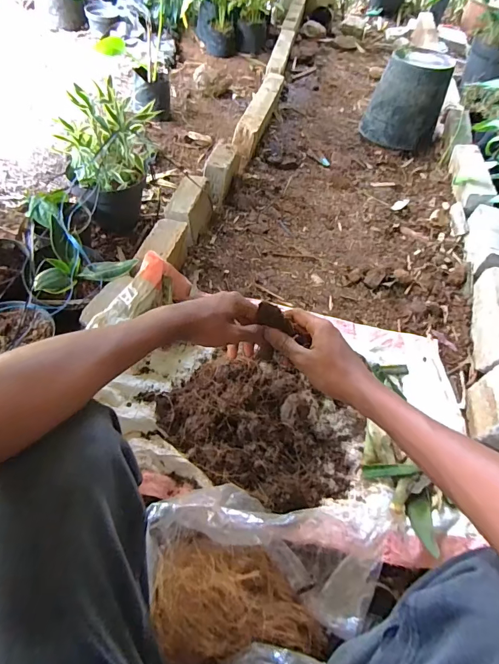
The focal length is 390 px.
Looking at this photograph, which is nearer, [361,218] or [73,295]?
[73,295]

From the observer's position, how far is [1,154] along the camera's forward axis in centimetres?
124.1

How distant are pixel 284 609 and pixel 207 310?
459mm

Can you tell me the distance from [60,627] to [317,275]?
0.985 meters

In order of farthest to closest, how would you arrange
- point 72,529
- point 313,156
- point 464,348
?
1. point 313,156
2. point 464,348
3. point 72,529

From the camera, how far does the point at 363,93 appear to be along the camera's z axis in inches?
77.82

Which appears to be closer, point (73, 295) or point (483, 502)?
point (483, 502)

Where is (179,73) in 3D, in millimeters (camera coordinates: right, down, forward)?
(-362, -1367, 1832)

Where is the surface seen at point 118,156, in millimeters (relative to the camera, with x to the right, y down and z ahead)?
(-348, -475, 953)

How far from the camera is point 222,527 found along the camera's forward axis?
0.638m

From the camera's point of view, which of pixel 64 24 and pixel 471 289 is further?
pixel 64 24

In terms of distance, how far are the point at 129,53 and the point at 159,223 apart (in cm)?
156.4

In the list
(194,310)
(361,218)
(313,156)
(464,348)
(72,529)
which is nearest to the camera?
(72,529)

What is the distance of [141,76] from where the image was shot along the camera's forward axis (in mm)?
1425

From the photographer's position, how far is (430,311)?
1.105 meters

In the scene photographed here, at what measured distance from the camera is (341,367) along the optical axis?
1.443 feet

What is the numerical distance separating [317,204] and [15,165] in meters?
1.069

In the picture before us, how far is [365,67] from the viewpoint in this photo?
221.4 centimetres

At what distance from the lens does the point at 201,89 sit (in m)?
1.747

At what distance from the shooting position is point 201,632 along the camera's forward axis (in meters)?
0.552

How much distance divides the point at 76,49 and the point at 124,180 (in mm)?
1485

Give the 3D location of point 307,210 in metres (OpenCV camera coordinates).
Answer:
(0.200, -0.441, 1.332)

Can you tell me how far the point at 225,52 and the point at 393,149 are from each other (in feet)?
3.865
